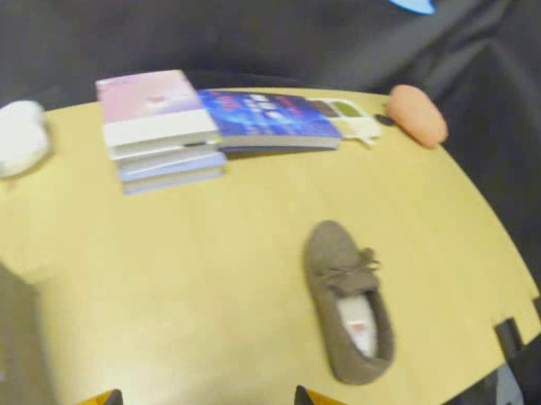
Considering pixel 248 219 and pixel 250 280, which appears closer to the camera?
pixel 250 280

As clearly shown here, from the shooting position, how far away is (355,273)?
37.5 centimetres

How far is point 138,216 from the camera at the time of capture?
0.470 meters

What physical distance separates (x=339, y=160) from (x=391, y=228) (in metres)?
0.193

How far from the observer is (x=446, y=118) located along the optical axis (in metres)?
1.212

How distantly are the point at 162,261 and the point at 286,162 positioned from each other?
12.43 inches

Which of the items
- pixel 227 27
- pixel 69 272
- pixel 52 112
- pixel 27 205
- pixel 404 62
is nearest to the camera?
pixel 69 272

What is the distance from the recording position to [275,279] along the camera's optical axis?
433 millimetres

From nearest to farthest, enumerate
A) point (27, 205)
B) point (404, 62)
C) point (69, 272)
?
point (69, 272)
point (27, 205)
point (404, 62)

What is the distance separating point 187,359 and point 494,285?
543 millimetres

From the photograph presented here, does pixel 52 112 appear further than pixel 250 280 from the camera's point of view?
Yes

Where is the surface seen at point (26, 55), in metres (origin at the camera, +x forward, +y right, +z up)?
(0.600, -0.542, 0.457)

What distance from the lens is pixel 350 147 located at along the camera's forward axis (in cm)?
71.5

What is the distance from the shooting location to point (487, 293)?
496mm

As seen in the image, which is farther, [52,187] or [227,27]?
[227,27]

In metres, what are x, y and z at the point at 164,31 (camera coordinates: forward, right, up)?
(0.718, -0.228, 0.500)

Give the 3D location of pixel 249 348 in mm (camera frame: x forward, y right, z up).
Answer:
(354, -20, -188)

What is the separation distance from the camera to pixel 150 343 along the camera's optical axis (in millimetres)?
334

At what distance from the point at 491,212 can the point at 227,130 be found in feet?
2.007

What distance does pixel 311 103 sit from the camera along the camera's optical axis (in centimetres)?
73.4

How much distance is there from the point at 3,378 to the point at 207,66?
88.0 cm

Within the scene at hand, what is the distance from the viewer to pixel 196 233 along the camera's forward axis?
46.5 cm

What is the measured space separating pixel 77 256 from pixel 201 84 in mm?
660
